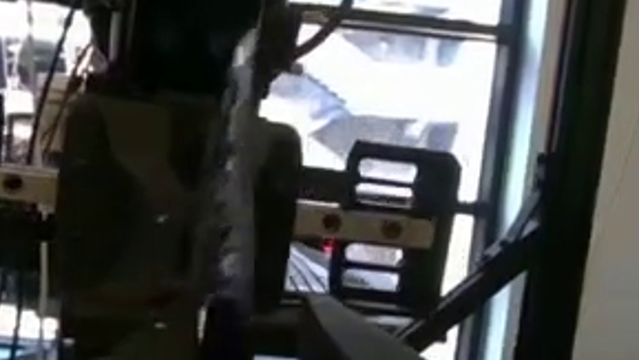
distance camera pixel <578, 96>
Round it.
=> 62 centimeters.
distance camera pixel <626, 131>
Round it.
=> 305 centimeters.
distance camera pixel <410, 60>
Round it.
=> 346 centimeters.
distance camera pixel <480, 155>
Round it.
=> 356 centimeters.
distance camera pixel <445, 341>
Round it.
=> 63 centimeters.
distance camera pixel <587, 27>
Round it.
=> 62 centimeters.
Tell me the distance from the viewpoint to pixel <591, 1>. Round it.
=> 62 centimeters.
